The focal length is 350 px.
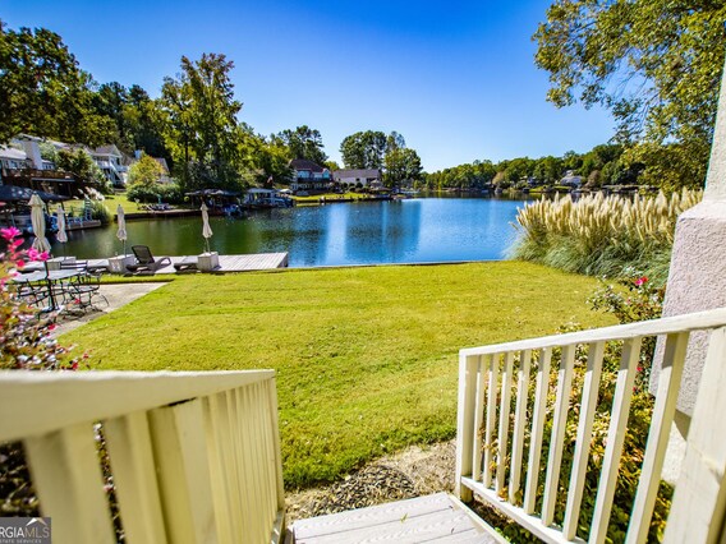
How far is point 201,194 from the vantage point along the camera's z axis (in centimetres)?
3663

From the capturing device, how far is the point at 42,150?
1654 inches

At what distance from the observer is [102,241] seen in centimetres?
2054

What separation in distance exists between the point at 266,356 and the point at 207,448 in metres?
3.94

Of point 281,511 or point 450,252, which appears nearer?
point 281,511

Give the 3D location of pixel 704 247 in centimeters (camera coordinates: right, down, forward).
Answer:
(141, -10, 139)

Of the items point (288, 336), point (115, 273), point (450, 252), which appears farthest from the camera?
point (450, 252)

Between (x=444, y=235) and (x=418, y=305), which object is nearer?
(x=418, y=305)

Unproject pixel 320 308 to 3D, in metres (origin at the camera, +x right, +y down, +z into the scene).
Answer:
(-0.76, 0.66, 6.52)

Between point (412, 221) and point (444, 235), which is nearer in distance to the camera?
point (444, 235)

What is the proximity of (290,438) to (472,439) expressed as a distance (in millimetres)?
1536

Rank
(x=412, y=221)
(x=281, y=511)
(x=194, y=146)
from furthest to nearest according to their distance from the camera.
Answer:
(x=194, y=146) > (x=412, y=221) > (x=281, y=511)

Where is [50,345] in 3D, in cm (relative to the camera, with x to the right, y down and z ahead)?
(-155, 37, 184)

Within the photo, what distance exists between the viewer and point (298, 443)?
9.72 ft

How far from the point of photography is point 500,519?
82.7 inches

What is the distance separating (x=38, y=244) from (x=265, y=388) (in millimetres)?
8730

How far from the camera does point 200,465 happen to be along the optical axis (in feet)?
2.42

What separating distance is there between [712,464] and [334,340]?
4494mm

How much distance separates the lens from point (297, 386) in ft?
12.8

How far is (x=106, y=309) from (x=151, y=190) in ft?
120

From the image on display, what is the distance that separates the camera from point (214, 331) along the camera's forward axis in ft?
18.1

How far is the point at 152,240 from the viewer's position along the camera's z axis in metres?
21.4

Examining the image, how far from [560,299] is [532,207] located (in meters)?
4.64
